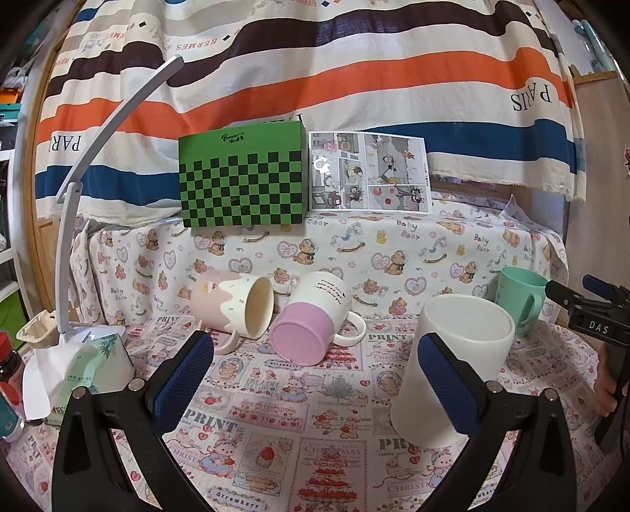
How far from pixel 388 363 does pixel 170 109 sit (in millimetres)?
502

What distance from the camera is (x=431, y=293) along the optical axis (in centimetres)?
34.7

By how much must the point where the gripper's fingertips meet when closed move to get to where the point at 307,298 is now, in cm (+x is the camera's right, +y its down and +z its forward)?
(-0.6, 0.5, 13.8)

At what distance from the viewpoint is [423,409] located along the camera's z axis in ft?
0.442

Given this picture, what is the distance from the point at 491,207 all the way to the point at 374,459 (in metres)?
0.510

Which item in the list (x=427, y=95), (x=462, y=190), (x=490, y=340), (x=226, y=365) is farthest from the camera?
(x=462, y=190)

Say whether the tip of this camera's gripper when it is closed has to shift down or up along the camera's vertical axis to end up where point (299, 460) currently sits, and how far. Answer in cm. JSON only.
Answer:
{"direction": "down", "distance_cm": 11.6}

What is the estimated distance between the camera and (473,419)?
5.2 cm

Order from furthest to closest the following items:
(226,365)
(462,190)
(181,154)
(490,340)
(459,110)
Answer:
1. (462,190)
2. (459,110)
3. (181,154)
4. (226,365)
5. (490,340)

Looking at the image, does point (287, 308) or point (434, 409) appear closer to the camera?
point (434, 409)

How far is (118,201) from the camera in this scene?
1.050 feet

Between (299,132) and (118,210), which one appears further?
(118,210)

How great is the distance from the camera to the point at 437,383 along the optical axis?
0.266 feet

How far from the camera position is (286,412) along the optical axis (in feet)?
0.618

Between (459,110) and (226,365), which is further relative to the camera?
(459,110)

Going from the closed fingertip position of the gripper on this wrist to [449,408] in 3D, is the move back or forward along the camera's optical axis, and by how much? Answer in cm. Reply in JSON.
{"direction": "back", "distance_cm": 6.3}

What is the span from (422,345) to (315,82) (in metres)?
0.466

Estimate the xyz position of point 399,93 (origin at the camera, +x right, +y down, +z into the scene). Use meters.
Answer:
(0.166, -0.327, 0.361)

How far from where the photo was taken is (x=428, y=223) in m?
0.315

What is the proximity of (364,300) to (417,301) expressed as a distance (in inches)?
3.42

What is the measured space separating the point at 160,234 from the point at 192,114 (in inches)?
8.33

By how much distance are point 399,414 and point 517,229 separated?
37.8 cm

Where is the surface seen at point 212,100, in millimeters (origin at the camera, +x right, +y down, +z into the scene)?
(-165, -265, 305)

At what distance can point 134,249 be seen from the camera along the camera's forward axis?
34.7 centimetres

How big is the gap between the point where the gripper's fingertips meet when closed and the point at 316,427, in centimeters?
11.4

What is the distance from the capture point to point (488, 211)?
396mm

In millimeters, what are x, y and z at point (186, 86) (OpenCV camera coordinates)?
(-222, -307, 295)
